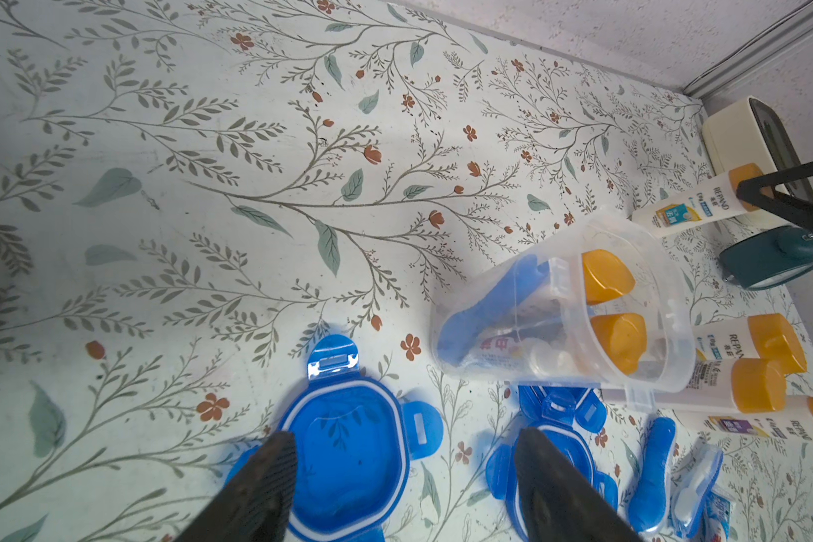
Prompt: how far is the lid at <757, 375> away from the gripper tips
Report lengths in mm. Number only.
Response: 263

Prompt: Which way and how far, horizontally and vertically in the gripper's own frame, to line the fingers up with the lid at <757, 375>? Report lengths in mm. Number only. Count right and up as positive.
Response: (228, -79)

